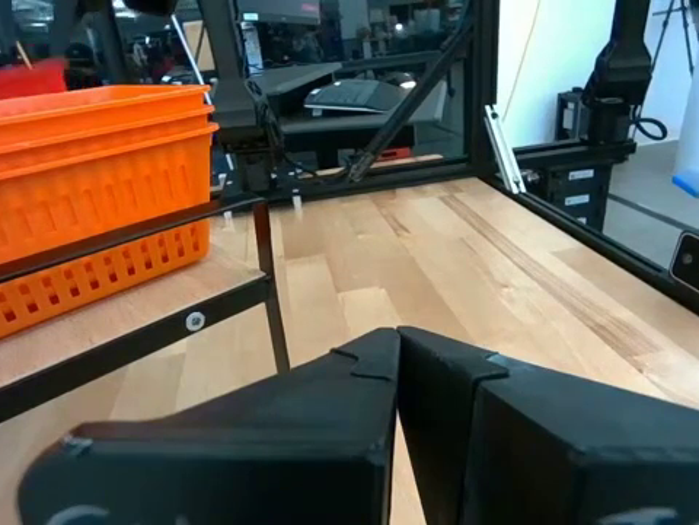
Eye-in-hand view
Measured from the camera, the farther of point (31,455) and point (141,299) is point (31,455).
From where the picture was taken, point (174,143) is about 186 mm away.
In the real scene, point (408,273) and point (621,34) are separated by 533 mm, point to point.
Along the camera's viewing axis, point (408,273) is 516 mm out.
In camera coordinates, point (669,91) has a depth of 3448 mm.
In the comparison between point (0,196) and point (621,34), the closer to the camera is point (0,196).
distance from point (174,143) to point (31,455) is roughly 271 mm
